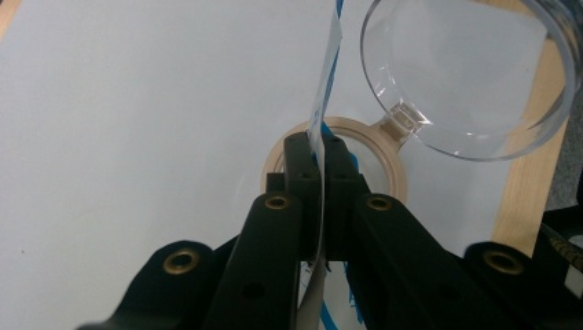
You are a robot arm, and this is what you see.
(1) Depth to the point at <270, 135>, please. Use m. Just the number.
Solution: 0.267
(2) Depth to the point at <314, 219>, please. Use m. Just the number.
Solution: 0.088
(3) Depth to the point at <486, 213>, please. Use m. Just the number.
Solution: 0.247
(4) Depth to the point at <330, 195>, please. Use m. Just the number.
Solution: 0.088
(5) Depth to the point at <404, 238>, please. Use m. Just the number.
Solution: 0.065
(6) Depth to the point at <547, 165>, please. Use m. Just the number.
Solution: 0.254
